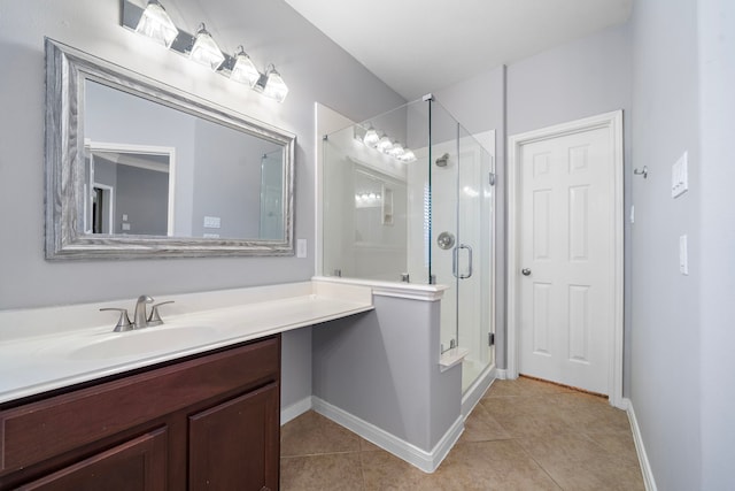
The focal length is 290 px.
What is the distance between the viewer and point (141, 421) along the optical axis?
2.68 ft

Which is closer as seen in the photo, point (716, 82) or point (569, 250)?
point (716, 82)

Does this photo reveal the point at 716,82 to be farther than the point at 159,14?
No

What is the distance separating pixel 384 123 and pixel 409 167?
474 mm

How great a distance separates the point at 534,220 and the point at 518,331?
0.98 meters

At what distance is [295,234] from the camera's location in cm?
191

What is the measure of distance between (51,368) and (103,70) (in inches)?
44.9

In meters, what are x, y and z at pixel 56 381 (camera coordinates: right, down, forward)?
(-0.75, 0.33, 0.70)

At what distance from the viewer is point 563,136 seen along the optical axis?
2.33 m

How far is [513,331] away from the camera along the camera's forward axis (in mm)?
2477

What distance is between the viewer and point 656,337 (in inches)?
49.6

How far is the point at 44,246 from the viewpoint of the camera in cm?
105

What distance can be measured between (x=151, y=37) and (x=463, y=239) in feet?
6.79

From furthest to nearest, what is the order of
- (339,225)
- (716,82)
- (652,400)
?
(339,225)
(652,400)
(716,82)

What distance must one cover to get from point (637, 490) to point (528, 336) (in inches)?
48.3

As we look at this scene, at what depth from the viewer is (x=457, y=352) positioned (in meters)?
1.78

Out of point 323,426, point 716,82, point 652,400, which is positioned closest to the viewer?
point 716,82

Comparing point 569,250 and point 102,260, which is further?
point 569,250

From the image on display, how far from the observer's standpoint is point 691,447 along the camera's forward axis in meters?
0.84

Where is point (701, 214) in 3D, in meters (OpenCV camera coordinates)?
(0.89, -0.08, 0.77)

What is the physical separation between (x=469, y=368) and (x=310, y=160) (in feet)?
6.33

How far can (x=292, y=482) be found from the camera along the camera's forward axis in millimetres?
1382

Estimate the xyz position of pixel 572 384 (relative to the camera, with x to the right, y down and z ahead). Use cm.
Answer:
(164, 111, 230)
